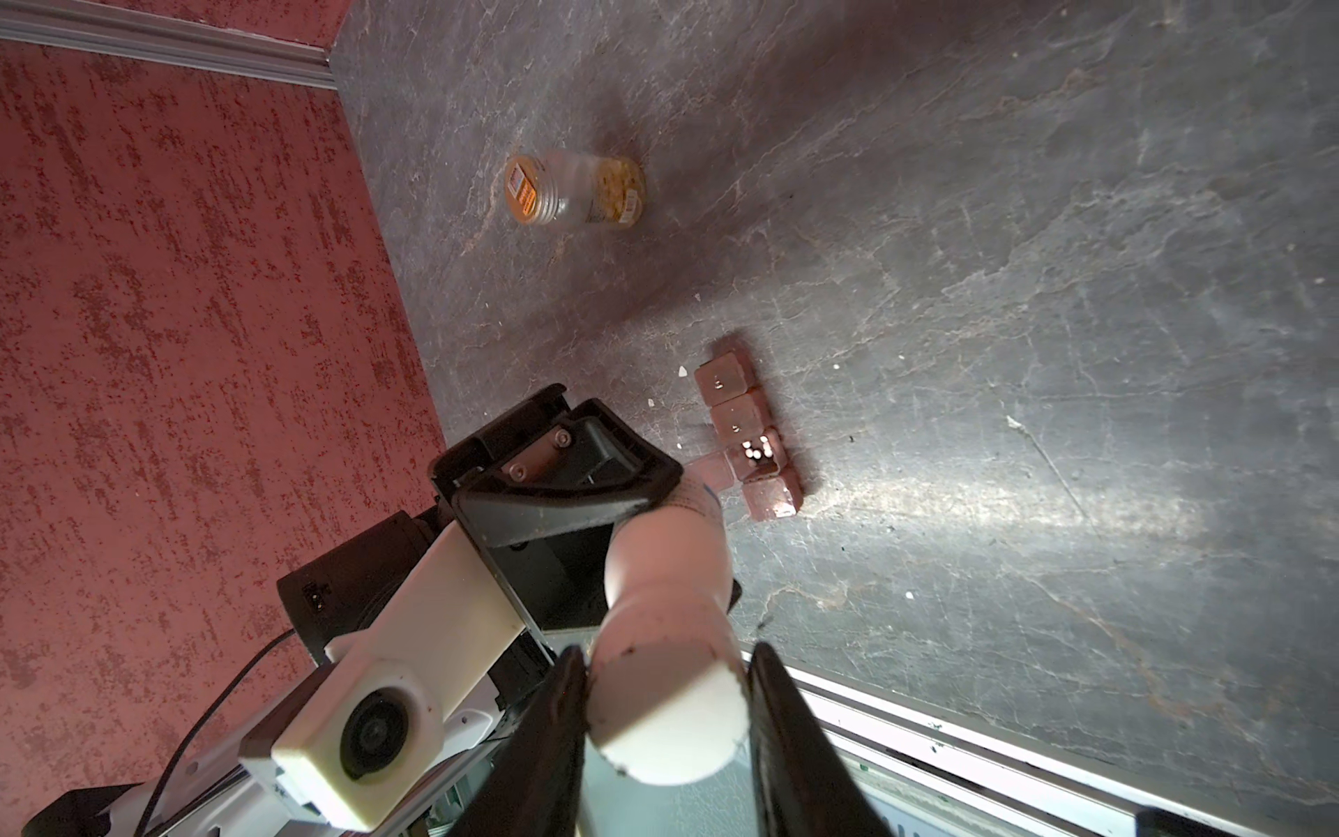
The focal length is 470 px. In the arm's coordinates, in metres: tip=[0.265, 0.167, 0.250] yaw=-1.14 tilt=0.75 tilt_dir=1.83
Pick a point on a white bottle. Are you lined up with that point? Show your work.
White bottle: at (667, 707)
Where the gripper would land if lowered vertically: (656, 675)
Offset right in the image ≈ 0.005 m
Offset up in the image ≈ 0.000 m
Image right, in the arm's axes = (cos(yaw), sin(yaw)) = (cos(-1.14), sin(-1.14)) = (0.418, -0.909)
Image up, in the arm's axes = (-sin(yaw), cos(yaw)) = (0.909, 0.418)
Move = offset right × image right + offset up × image up = 0.005 × (0.418, -0.909) + 0.000 × (0.909, 0.418) = (0.002, -0.005) m
Target = tip + move = (0.265, 0.167) + (0.002, -0.005) = (0.267, 0.162) m
Distance to move = √(0.002² + (-0.005)²) = 0.005 m
Lined up (within 0.02 m)? 0.005 < 0.02, so yes
